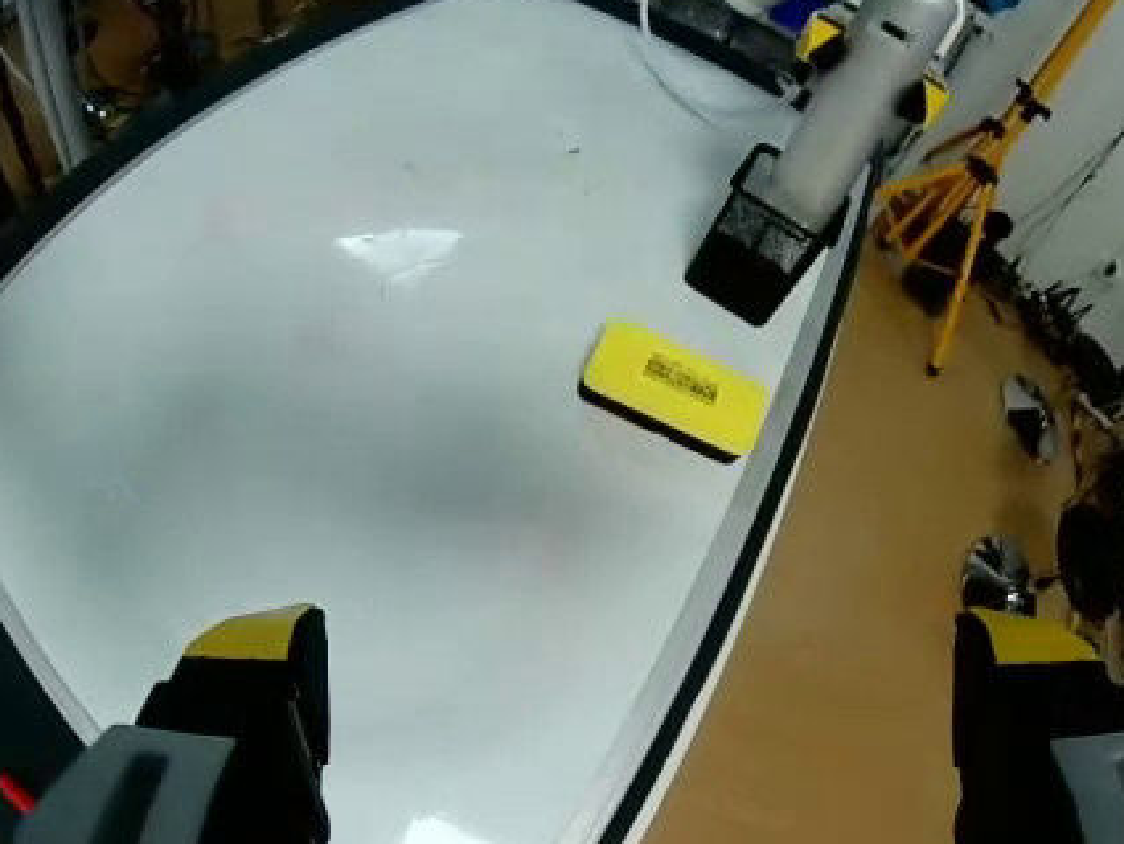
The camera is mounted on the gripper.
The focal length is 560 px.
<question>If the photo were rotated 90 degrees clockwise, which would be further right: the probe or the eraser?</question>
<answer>the probe</answer>
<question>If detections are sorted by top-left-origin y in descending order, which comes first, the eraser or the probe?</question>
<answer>the eraser</answer>
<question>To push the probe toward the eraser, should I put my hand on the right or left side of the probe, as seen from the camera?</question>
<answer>right</answer>
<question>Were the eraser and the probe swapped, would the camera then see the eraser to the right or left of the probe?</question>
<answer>right</answer>
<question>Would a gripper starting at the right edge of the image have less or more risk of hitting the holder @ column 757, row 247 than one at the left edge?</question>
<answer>more</answer>
